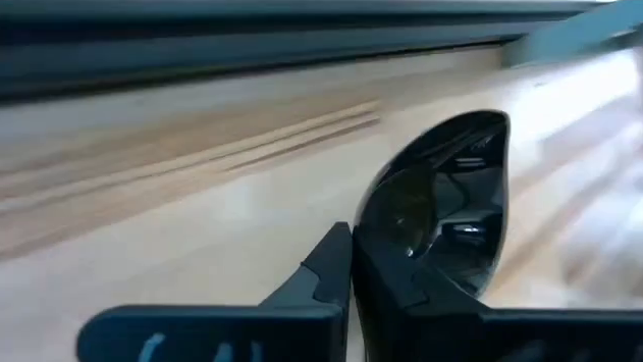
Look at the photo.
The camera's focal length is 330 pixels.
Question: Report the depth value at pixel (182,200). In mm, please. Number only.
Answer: 104

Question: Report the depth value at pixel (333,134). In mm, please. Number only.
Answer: 136

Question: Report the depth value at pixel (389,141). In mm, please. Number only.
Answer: 152

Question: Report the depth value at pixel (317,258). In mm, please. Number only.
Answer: 77

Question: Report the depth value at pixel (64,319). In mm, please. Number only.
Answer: 87

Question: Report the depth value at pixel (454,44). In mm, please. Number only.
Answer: 183

